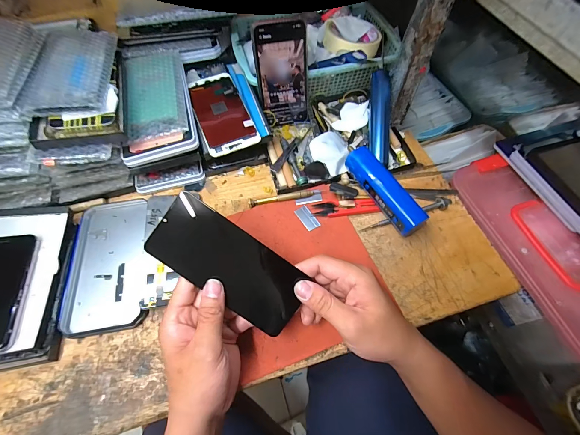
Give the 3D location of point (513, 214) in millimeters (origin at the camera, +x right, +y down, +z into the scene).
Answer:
(333, -4, 428)

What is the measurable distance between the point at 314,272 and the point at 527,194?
1.286 ft

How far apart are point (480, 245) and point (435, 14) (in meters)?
0.285

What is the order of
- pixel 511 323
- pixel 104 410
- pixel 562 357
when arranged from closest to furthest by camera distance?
pixel 104 410 < pixel 562 357 < pixel 511 323

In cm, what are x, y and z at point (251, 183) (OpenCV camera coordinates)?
(-5.8, -5.1, 43.2)

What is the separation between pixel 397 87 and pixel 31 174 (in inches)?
19.62

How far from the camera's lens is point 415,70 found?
1.290 ft

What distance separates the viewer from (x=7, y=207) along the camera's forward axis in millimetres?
374

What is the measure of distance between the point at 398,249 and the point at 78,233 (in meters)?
0.426

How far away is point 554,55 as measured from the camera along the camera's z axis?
0.254 meters

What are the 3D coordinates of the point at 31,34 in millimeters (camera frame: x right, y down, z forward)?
(-336, -238, 372)

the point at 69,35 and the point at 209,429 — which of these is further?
the point at 69,35

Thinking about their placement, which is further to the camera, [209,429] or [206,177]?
[206,177]

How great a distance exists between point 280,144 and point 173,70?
0.620 feet

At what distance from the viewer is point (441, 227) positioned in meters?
0.389

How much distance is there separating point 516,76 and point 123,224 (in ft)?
2.677

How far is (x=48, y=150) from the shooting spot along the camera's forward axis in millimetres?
330

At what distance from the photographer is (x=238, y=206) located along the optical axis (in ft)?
1.363

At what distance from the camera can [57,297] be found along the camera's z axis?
0.338 m

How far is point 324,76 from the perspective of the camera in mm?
459

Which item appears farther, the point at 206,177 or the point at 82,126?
the point at 206,177

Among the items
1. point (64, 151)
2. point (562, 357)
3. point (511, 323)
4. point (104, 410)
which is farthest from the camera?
point (511, 323)

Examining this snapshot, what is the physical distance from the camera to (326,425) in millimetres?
483
